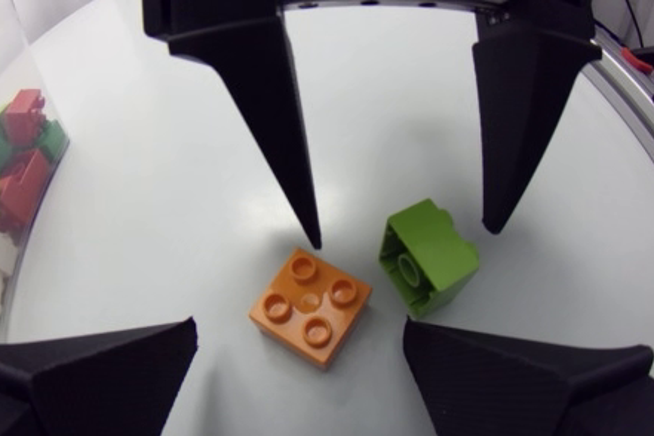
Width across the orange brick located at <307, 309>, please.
3.1 cm.
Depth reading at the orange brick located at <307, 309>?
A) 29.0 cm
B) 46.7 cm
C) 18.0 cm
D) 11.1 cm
D
